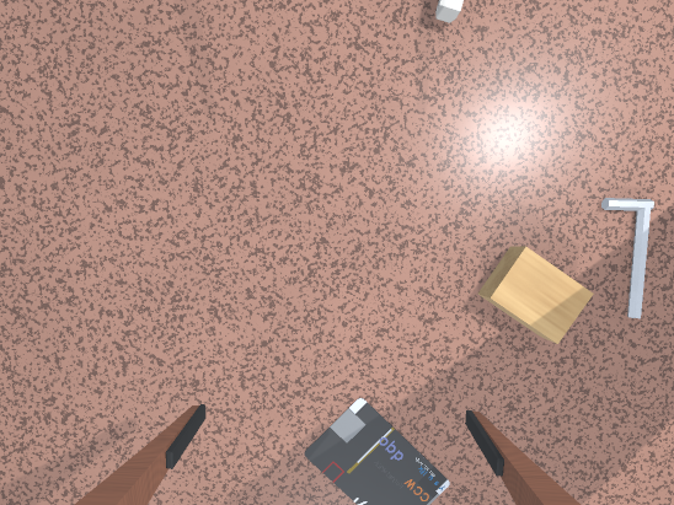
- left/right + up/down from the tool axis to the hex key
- 19.1 cm to the right / 6.0 cm up
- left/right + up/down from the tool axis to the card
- 2.6 cm to the right / 8.5 cm down
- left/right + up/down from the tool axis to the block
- 11.8 cm to the right / 3.4 cm up
